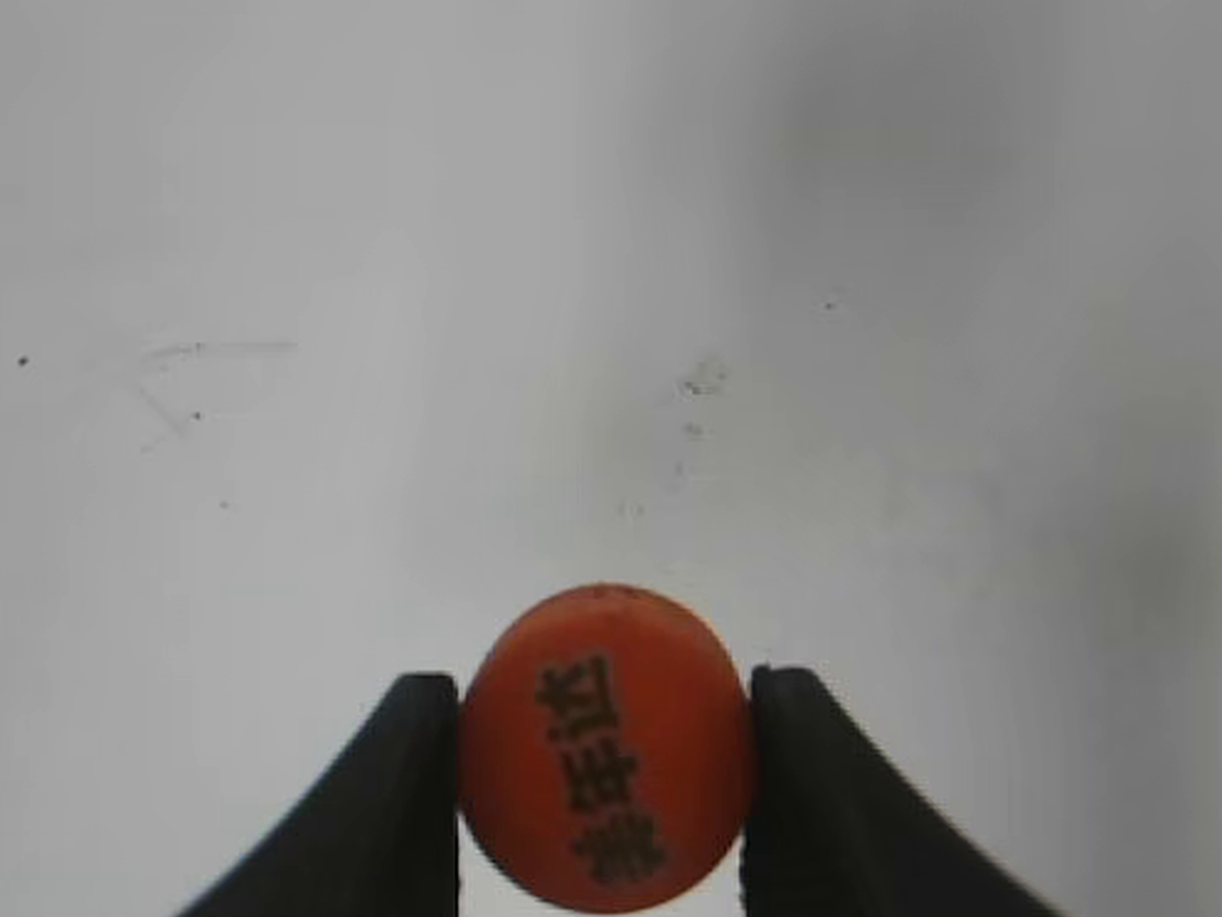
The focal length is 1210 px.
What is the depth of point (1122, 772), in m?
0.21
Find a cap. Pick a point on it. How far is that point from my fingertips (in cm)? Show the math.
Where the fingertips would meet: pixel (607, 768), depth ≈ 12.1 cm
Cap: pixel (607, 745), depth ≈ 11.3 cm
Forward = object depth - fingertip depth = 11.3 - 12.1 = -0.8 cm
Right of the fingertips ≈ 0.0 cm
Down from the fingertips ≈ -0.4 cm
Total distance = √(forward² + right² + down²) = √((-0.8)² + 0.0² + (-0.4)²) = 0.9 cm
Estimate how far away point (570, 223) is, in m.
0.22
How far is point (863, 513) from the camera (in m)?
0.22
